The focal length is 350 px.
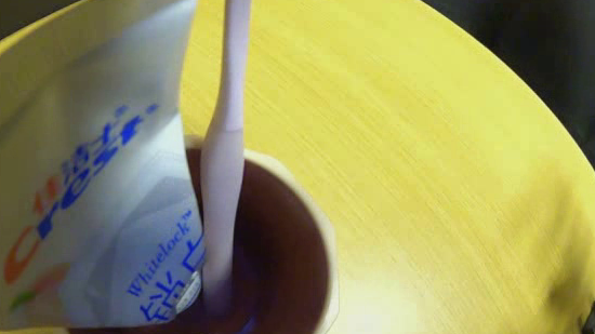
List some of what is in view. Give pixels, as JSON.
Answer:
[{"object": "tan cup", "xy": [322, 289]}, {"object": "pale toothbrush", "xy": [226, 93]}, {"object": "white toothpaste tube", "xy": [82, 213]}]

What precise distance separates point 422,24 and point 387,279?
0.367 metres

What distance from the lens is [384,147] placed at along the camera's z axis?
284 mm

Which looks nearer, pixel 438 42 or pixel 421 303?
pixel 421 303

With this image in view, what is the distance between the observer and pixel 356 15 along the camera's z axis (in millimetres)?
377

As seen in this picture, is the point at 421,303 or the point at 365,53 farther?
the point at 365,53

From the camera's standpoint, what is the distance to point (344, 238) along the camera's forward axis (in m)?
0.237

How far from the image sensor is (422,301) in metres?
0.229

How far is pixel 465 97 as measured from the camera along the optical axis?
0.350 metres

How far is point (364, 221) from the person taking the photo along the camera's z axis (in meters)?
0.247

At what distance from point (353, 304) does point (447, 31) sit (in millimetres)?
415

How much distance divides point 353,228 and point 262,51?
195mm

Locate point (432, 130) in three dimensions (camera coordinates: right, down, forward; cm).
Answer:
(12.9, -4.1, 30.9)

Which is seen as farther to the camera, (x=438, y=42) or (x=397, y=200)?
(x=438, y=42)

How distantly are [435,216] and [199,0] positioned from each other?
13.18 inches

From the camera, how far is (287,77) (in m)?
0.298

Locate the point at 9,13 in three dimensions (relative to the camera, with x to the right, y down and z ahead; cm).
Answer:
(-25.7, -19.1, 22.1)

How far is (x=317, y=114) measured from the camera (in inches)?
11.20
